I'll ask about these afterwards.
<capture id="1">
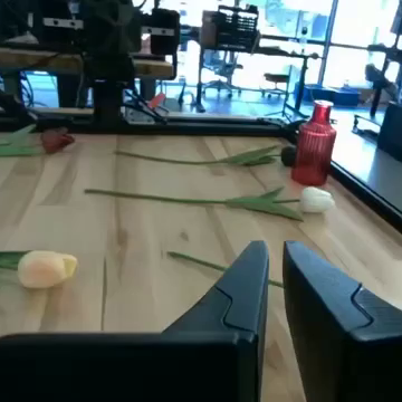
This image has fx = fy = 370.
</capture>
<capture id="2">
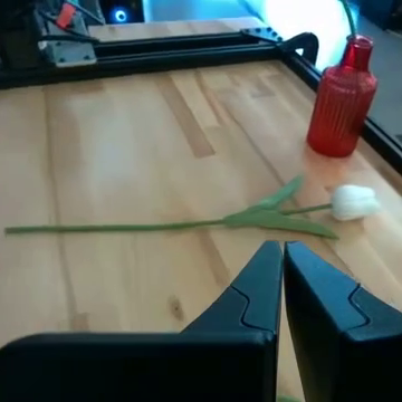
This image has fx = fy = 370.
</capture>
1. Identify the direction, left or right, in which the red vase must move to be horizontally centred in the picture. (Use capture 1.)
left
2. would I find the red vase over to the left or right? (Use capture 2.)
right
